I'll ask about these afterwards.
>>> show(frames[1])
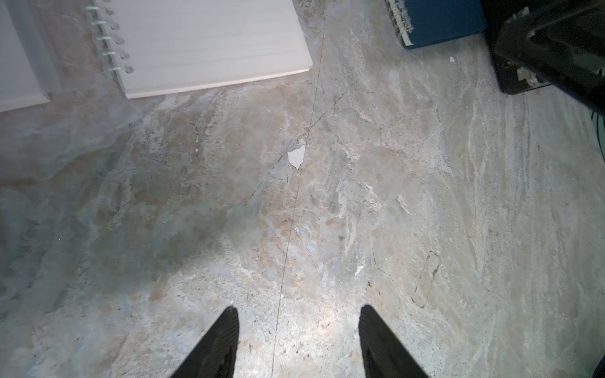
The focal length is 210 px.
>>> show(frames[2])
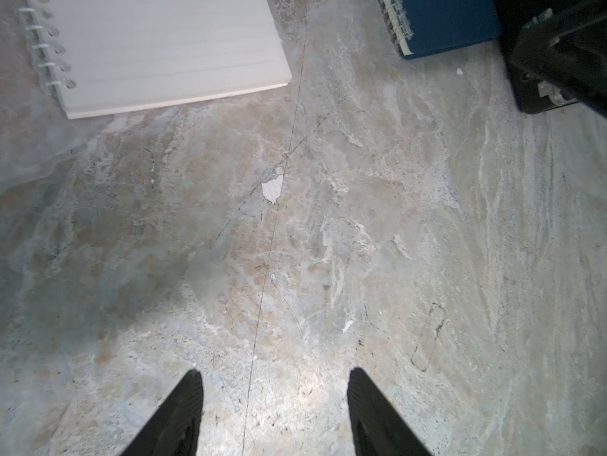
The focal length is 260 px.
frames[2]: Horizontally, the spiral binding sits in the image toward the left.
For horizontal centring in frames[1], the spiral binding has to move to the right.
